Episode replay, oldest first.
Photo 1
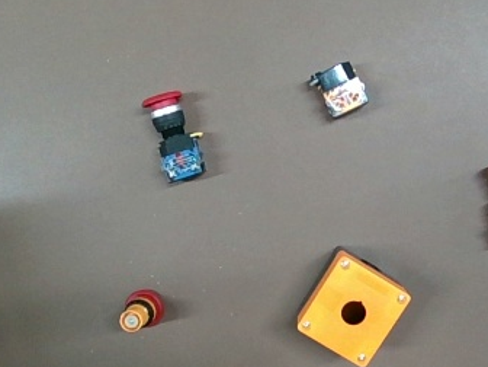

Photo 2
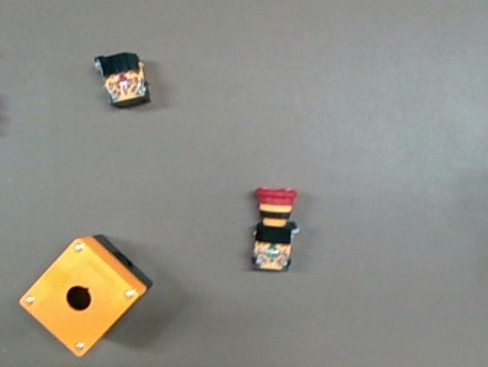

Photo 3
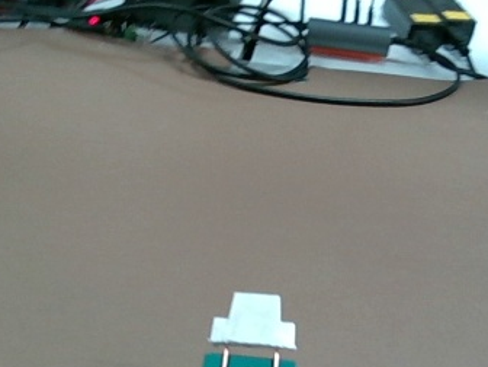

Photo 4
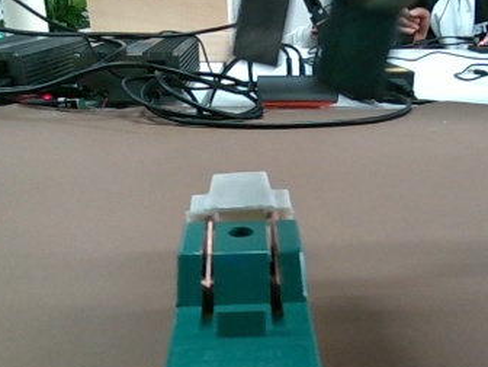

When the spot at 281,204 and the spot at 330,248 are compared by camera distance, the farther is the spot at 330,248.
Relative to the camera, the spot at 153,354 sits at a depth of 0.208 meters.
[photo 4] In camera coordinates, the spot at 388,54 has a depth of 0.197 meters.
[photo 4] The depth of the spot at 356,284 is 0.253 meters.
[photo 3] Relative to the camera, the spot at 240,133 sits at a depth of 0.489 meters.
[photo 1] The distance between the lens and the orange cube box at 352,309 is 0.486 meters.
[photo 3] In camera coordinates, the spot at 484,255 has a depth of 0.373 meters.
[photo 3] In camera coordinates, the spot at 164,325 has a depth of 0.314 meters.
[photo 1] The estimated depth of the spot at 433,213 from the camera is 0.528 meters.
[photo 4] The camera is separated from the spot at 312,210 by 0.343 meters.
